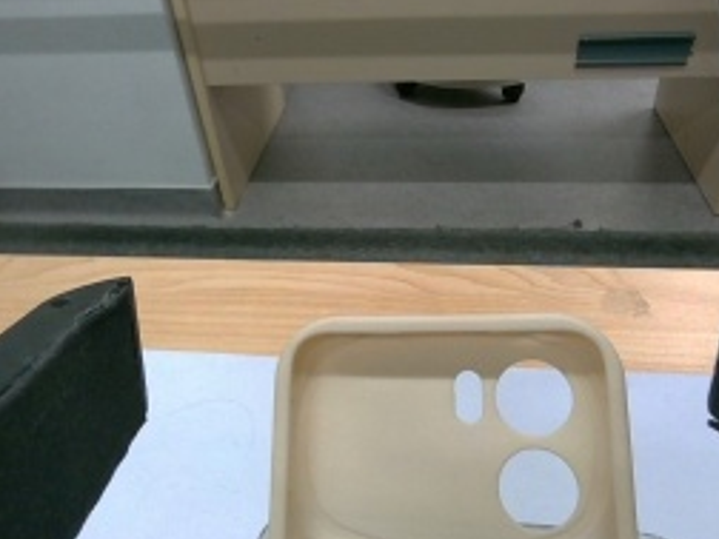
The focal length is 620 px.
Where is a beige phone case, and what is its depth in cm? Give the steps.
Location: (398, 531)
Edges: (275, 460), (629, 460)
Span in the image = 629 − 275 = 354 px
Real span ≈ 8.1 cm
Distance from the camera = focal length × real span ÷ span in the image = 620 × 8.1 ÷ 354 = 14.2 cm
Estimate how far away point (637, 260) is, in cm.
131.1
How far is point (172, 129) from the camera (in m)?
1.418
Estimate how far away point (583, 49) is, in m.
1.206
